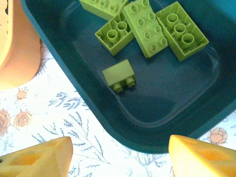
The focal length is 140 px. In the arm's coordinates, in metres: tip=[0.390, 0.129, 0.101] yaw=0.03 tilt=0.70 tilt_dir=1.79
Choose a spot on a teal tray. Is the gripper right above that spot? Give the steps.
Teal tray: pixel (184, 110)
Spot straight below the gripper: (124, 140)
Error right in the picture ≈ 0.063 m
Error up in the picture ≈ 0.025 m
Picture right, in the arm's axes = (cos(yaw), sin(yaw)) = (cos(0.03), sin(0.03)) = (1.000, 0.030)
Picture up, in the arm's axes = (-sin(yaw), cos(yaw)) = (-0.030, 1.000)
Move = error right × picture right + error up × picture up = 0.063 × (1.000, 0.030) + 0.025 × (-0.030, 1.000) = (0.062, 0.027) m
Target = tip + move = (0.390, 0.129) + (0.062, 0.027) = (0.452, 0.156) m
Length of the move = √(0.062² + 0.027²) = 0.068 m
Lined up (within 0.02 m)? 0.068 ≥ 0.02, so no
